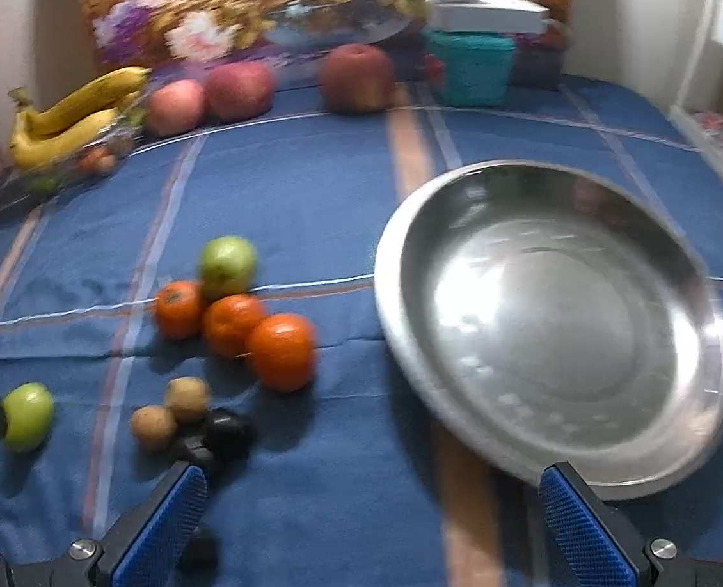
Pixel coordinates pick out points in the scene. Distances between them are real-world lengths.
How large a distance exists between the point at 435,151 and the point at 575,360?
20.3 centimetres

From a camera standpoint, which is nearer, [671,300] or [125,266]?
[671,300]

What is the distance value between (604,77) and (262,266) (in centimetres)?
58.9

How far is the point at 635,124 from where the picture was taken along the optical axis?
38.5 centimetres

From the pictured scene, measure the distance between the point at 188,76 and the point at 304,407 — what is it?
433 mm

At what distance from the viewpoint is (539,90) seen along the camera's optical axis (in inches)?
16.48

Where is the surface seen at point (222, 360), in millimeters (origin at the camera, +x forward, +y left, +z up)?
(215, 80, -37)

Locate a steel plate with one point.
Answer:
(555, 322)

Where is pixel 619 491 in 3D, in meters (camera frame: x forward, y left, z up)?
(0.127, -0.113, -0.081)

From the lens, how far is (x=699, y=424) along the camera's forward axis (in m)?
0.148

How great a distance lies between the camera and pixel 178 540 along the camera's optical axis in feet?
0.260

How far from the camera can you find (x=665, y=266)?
0.733 ft

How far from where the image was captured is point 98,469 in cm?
17.6

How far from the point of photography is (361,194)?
0.287m

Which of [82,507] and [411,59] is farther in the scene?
[411,59]

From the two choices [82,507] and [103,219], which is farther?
[103,219]

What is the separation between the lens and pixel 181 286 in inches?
8.59

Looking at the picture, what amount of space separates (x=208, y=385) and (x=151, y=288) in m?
0.097
